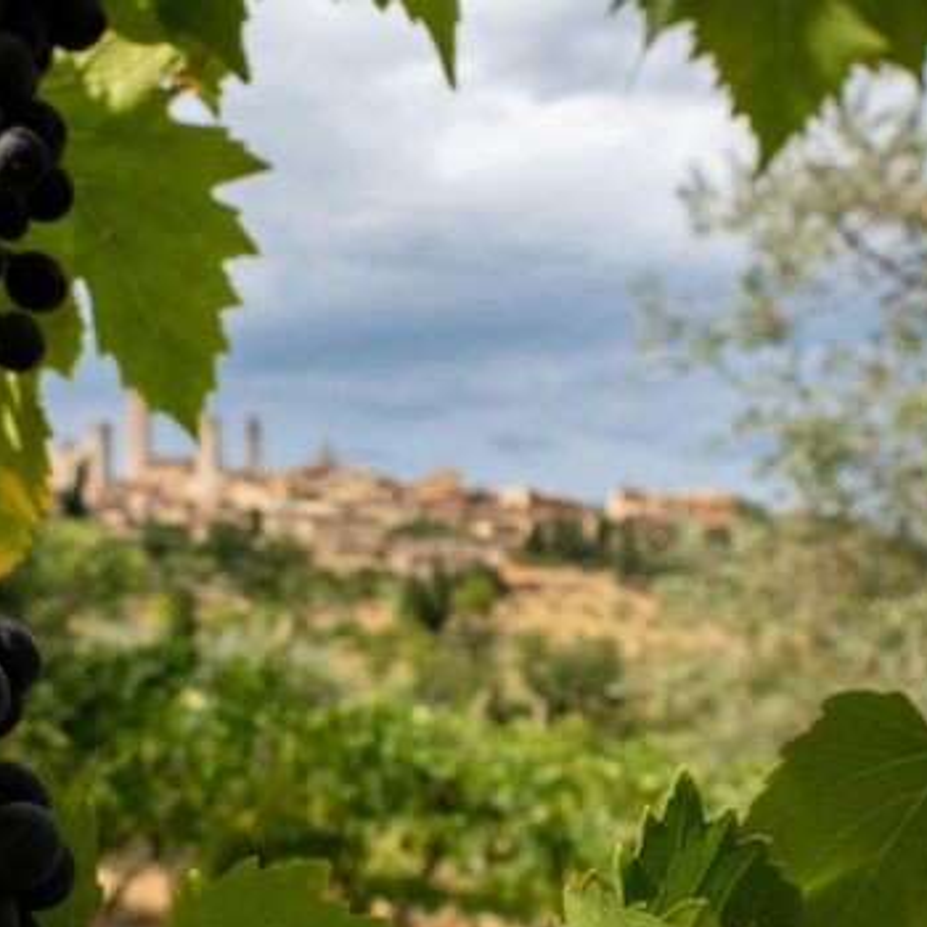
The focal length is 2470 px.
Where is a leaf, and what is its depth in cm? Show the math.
Pixel: (149, 223)
Edge pixels: (115, 41), (186, 427)
Span in the image = √((186 − 115)² + (427 − 41)²) = 392 px
Actual span ≈ 7.6 cm
Distance = focal length × actual span / span in the image = 2470 × 7.6 / 392 = 47.9 cm
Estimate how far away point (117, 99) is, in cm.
47.0
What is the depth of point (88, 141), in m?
0.47
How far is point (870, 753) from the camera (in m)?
0.38
